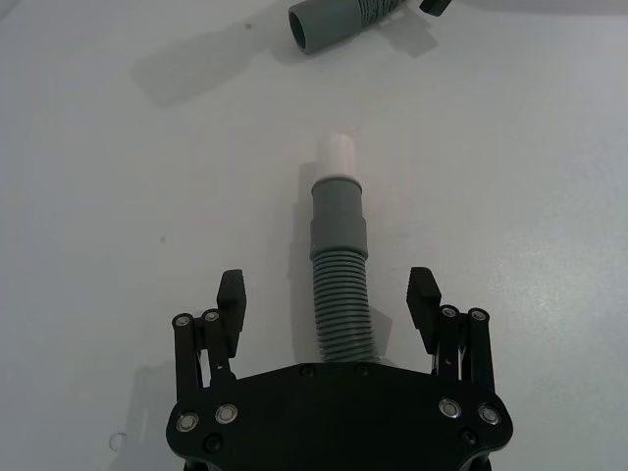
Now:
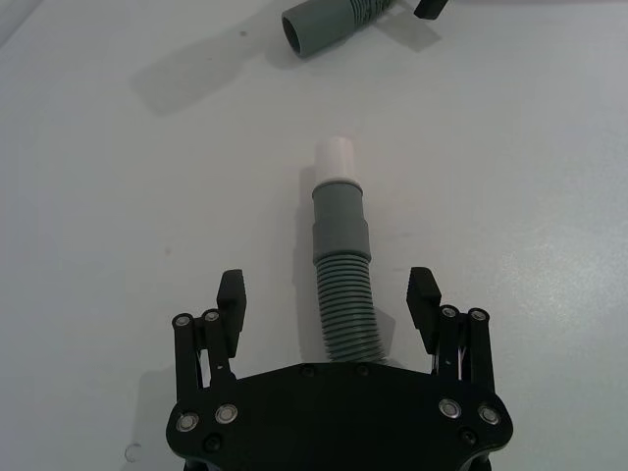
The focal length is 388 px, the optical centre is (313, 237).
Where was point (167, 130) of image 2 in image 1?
[167, 120]
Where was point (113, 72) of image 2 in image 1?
[114, 58]
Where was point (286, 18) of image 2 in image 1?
[293, 12]
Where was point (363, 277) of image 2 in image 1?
[359, 274]
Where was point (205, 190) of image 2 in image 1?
[204, 182]
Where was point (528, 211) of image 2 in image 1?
[524, 217]
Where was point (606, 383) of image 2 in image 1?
[595, 388]
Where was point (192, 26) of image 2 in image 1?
[196, 18]
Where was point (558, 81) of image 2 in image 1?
[557, 92]
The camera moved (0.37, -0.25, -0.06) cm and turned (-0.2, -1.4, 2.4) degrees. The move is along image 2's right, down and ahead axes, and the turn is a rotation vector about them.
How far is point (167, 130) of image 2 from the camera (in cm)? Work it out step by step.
Same point in image 1: (167, 120)
Lens distortion: small
Corrected for the turn = (167, 120) rotated by (0.2, 1.4, -2.4) degrees = (173, 126)
Parallax in x = 173 - 167 = 6 px, too small to triangulate
Depth by eye: about 20.7 cm
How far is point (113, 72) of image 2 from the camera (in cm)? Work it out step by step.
Same point in image 1: (114, 58)
Lens distortion: small
Corrected for the turn = (114, 58) rotated by (0.2, 1.4, -2.4) degrees = (118, 67)
Parallax in x = 118 - 113 = 5 px, too small to triangulate
Depth by eye: about 22.2 cm
